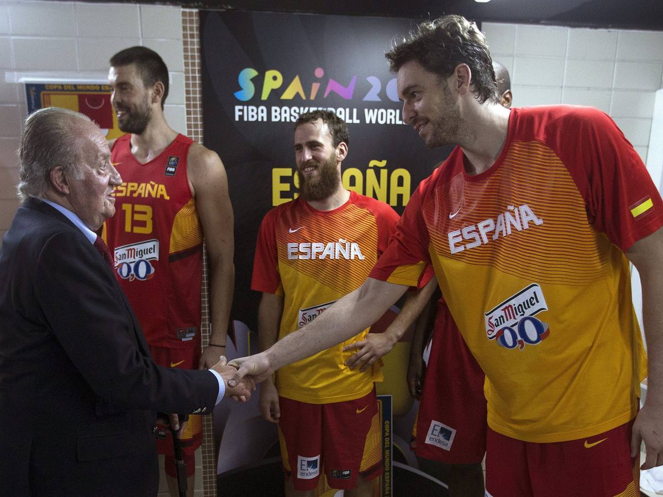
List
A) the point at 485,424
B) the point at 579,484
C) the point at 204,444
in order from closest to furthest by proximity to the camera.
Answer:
1. the point at 579,484
2. the point at 485,424
3. the point at 204,444

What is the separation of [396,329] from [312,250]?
1.60 ft

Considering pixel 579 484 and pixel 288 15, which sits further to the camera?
pixel 288 15

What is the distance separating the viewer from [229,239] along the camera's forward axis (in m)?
2.13

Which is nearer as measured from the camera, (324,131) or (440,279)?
(440,279)

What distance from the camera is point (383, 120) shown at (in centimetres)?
235

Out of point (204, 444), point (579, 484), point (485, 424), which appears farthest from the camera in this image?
point (204, 444)

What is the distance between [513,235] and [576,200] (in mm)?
177

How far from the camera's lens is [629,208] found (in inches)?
43.7

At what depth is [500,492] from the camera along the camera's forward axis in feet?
4.61

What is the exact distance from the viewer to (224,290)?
211cm

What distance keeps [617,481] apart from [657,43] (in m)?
2.37

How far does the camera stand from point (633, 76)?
2.55 m

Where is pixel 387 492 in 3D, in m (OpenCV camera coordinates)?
(0.31, 1.33, 2.53)

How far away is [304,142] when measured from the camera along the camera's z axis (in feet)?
6.74

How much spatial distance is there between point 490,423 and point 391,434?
43.6 inches

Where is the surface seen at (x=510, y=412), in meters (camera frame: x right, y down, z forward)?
(0.53, 0.48, 1.37)

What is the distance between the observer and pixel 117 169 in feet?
6.89

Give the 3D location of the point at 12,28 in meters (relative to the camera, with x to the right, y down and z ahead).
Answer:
(-1.47, -1.01, 2.12)

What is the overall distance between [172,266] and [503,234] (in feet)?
4.64

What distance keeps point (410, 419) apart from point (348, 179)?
1340 mm

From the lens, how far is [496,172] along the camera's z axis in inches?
51.1
